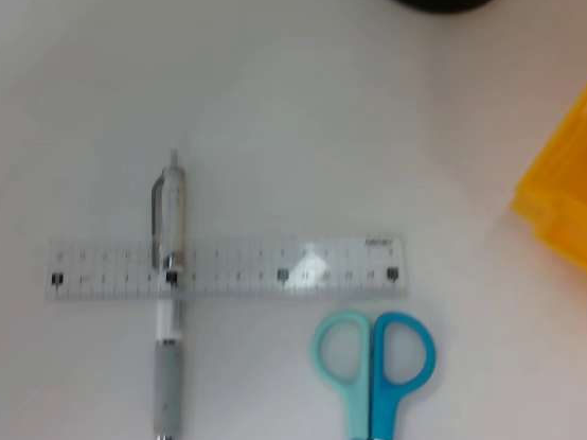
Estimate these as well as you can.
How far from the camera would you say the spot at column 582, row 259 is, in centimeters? 27.0 cm
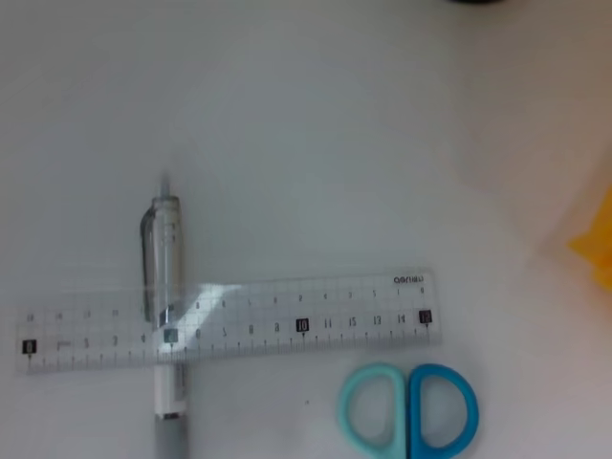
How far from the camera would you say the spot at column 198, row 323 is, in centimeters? 22.6 cm
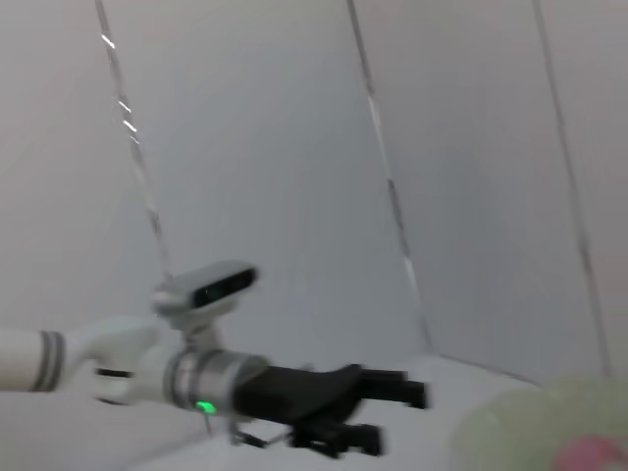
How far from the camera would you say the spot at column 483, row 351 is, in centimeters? 92.2 cm
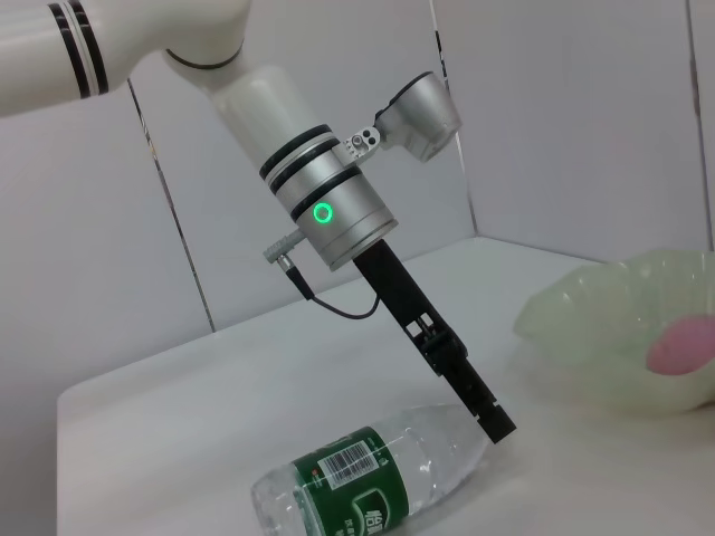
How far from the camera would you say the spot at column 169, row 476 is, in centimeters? 55.6 cm
